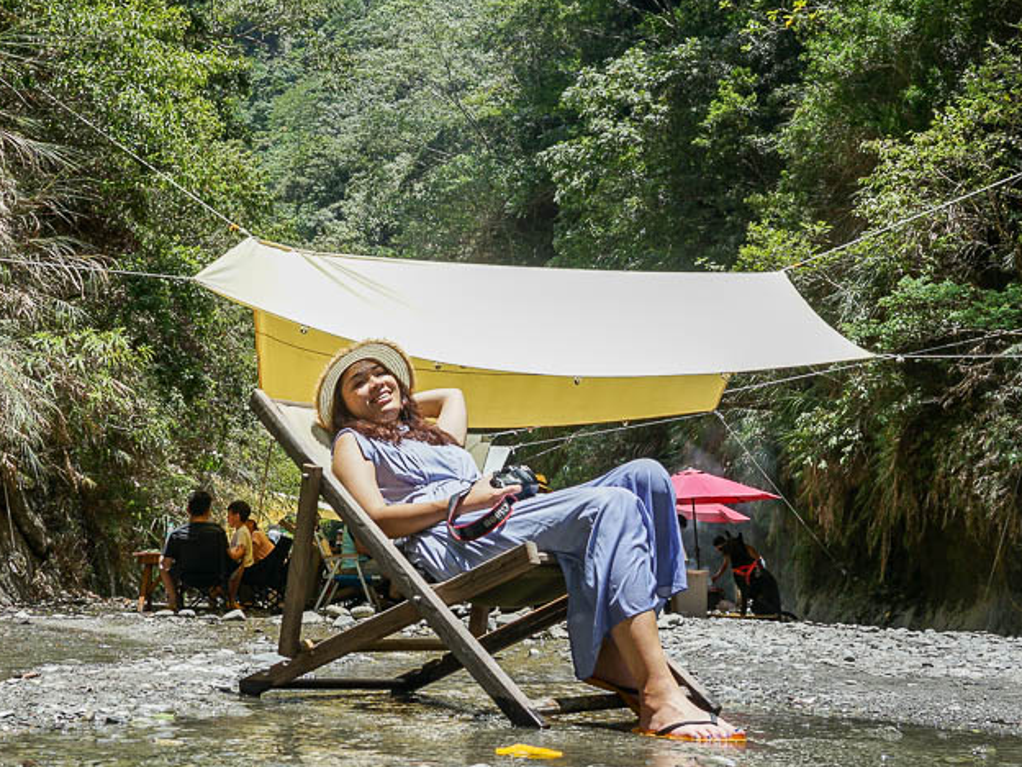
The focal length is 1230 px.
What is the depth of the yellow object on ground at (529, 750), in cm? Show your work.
Edge pixels: (496, 748), (563, 756)
Actual size ≈ 10.6 cm
Size in pixels = √((563 − 496)² + (756 − 748)²) = 67 px
Depth = focal length × actual size ÷ size in pixels = 1230 × 10.6 ÷ 67 = 194.6 cm
